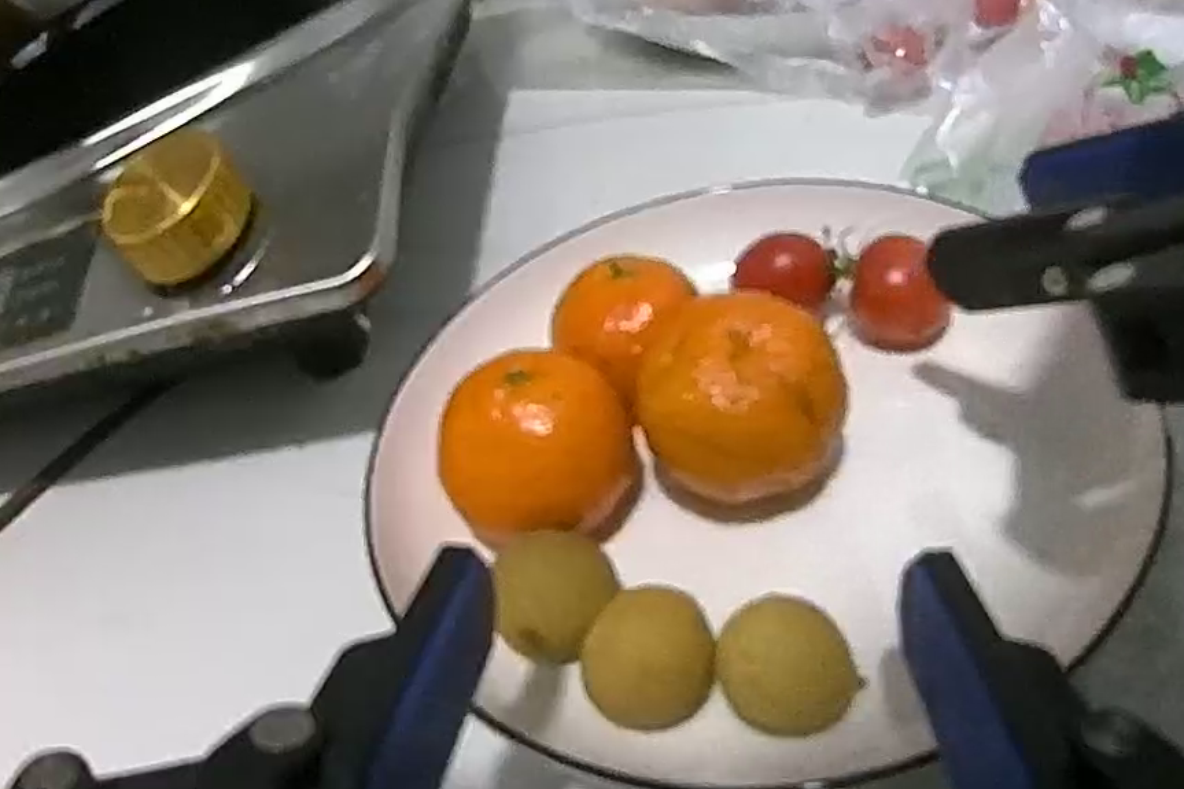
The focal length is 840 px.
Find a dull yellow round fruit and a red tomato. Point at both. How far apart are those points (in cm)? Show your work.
Dull yellow round fruit: pixel (644, 656), depth ~ 13.9 cm
Red tomato: pixel (896, 309), depth ~ 20.7 cm
Gap across the image ~ 8.8 cm
Depth gap = 20.7 - 13.9 = 6.8 cm
Straight-line distance = sqrt(gap across the image**2 + depth gap**2) = sqrt(8.8**2 + 6.8**2) = 11.1 cm
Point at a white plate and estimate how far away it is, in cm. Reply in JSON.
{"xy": [995, 445], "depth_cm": 18.9}
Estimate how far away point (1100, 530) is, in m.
0.151
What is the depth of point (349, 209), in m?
0.196
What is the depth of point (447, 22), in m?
0.289
